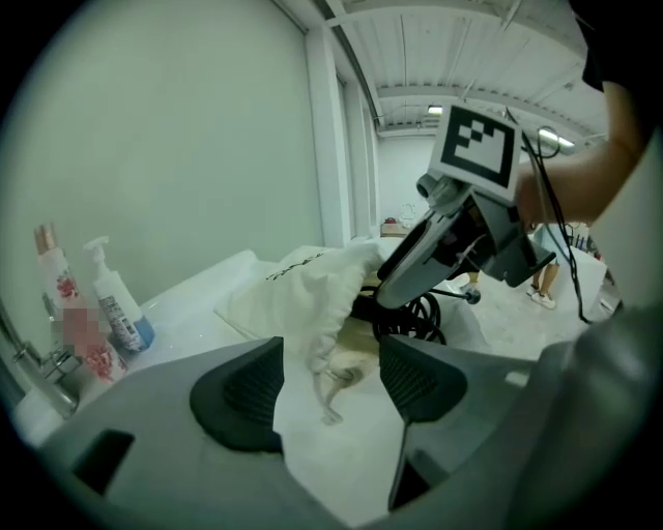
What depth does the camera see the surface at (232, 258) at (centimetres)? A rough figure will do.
around 37 centimetres
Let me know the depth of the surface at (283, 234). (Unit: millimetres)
around 770 millimetres
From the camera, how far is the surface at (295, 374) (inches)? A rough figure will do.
around 6 inches
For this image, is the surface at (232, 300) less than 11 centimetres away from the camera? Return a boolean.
false
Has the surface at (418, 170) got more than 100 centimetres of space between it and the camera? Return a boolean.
true
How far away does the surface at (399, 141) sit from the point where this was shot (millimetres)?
around 2799 millimetres
